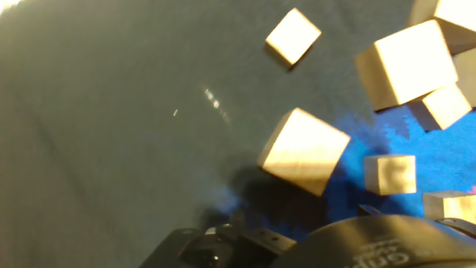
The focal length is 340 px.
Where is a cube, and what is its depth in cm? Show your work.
Position in the image: (390, 168)
Endpoints: (389, 154), (390, 193)
Size in the image = √((390 - 389)² + (193 - 154)²) = 39 px
True size ≈ 3.1 cm
Distance = focal length × true size / size in the image = 340 × 3.1 / 39 = 27.0 cm
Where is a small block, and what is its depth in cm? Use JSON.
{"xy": [447, 204], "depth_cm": 27.1}
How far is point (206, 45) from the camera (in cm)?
29.1
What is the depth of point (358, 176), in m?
0.296
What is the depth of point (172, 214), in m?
0.288
